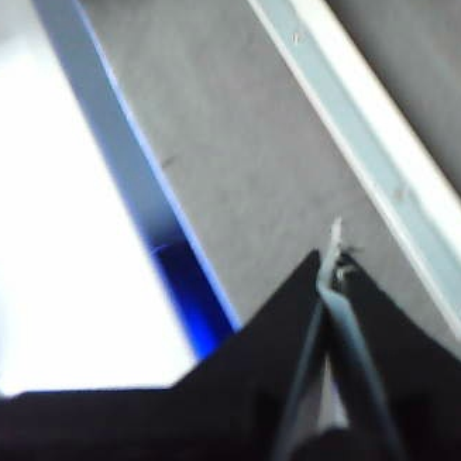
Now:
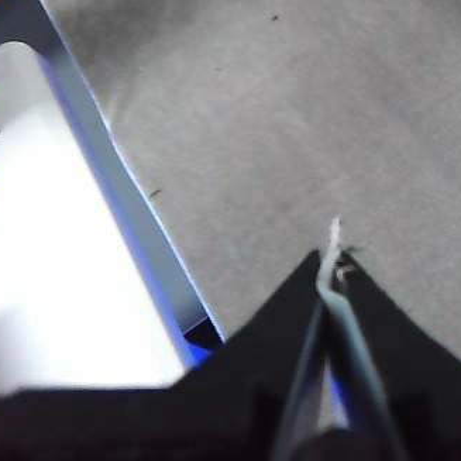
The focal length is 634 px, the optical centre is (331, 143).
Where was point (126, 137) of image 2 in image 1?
[136, 94]
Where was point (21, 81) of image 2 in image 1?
[3, 3]
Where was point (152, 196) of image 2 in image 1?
[165, 166]
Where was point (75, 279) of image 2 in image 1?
[64, 246]
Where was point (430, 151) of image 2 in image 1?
out of view
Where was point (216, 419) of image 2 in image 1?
on the gripper
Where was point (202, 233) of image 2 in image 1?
[220, 215]
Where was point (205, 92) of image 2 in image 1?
[232, 60]
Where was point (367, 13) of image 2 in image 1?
[417, 12]
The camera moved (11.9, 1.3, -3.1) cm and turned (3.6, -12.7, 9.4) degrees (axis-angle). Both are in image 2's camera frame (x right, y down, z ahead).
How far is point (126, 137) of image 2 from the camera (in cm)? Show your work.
Same point in image 1: (136, 94)
Lens distortion: small
Without the rotation = (136, 94) rotated by (-3.6, 12.7, -9.4) degrees = (280, 155)
Disparity in x = 280 - 126 = 154 px
Pixels from centre = 280 - 331 = -51 px
Depth = (focal length * move right - pixels from centre * move ahead) / disparity = (634 * 11.9 - (-51) * (-3.1)) / 154 = (7544.6 - 158.1) / 154 = 7386.5 / 154 = 48.0 cm
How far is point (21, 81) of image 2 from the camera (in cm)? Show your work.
Same point in image 1: (3, 3)
Lens distortion: small
Without the rotation = (3, 3) rotated by (-3.6, 12.7, -9.4) degrees = (154, 93)
Disparity in x = 154 - 21 = 133 px
Pixels from centre = 154 - 331 = -177 px
Depth = (focal length * move right - pixels from centre * move ahead) / disparity = (634 * 11.9 - (-177) * (-3.1)) / 133 = (7544.6 - 548.7) / 133 = 6995.9 / 133 = 52.6 cm
